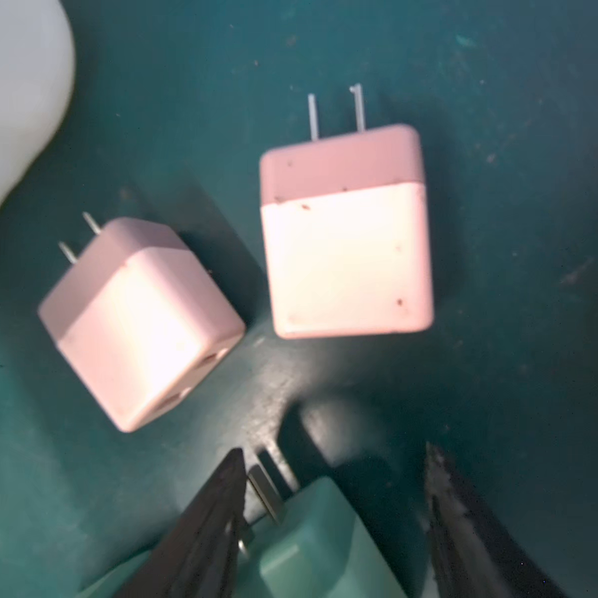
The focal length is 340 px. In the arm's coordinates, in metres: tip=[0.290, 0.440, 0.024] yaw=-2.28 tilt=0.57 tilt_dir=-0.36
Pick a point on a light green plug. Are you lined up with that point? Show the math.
Light green plug: at (316, 549)
Where the gripper would land: (349, 464)
Error right in the picture ≈ -0.004 m
Error up in the picture ≈ -0.009 m
Picture right, in the arm's axes = (cos(yaw), sin(yaw)) = (cos(-2.28), sin(-2.28)) = (-0.651, -0.759)
Picture up, in the arm's axes = (-sin(yaw), cos(yaw)) = (0.759, -0.651)
Move = error right * picture right + error up * picture up = -0.004 * (-0.651, -0.759) + (-0.009) * (0.759, -0.651) = (-0.004, 0.009) m
New position = tip + move = (0.290, 0.440) + (-0.004, 0.009) = (0.286, 0.449) m
Length of the move = sqrt((-0.004)^2 + 0.009^2) = 0.010 m
Lined up (within 0.02 m)? 0.010 < 0.02, so yes
